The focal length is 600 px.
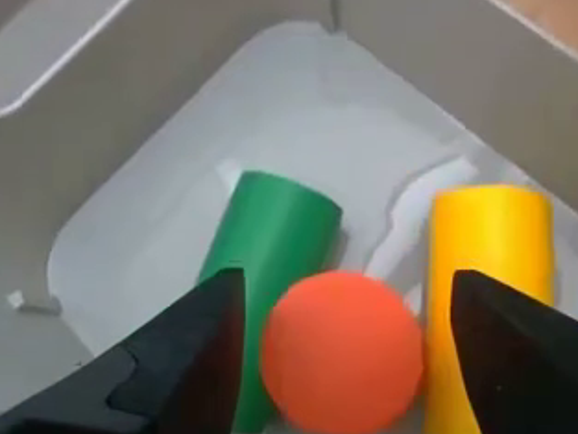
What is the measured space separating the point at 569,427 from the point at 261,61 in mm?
147

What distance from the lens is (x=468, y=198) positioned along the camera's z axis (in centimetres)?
13.9

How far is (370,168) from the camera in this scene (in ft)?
0.579

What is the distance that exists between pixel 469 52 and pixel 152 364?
0.110m

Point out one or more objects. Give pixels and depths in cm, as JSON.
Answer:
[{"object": "orange round block", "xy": [342, 351], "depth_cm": 10.4}, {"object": "green cylinder", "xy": [274, 259], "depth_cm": 14.3}, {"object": "yellow cylinder", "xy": [493, 235], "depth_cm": 13.4}]

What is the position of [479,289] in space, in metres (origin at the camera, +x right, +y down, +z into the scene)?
(0.030, 0.011, 0.095)

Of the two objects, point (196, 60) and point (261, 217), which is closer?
point (261, 217)

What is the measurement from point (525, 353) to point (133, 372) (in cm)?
4.9

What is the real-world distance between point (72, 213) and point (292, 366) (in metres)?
0.108

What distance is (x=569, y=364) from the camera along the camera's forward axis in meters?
0.069

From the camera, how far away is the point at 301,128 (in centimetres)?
18.3

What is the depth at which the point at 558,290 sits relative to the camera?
0.525ft

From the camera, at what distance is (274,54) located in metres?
0.189

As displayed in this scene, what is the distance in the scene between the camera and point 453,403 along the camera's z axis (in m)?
0.133

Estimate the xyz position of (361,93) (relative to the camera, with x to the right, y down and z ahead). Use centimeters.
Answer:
(2.2, -3.8, 18.2)

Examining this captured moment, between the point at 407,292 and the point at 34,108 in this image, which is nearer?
the point at 34,108

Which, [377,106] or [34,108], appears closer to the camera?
[34,108]

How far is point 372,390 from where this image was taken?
102 mm
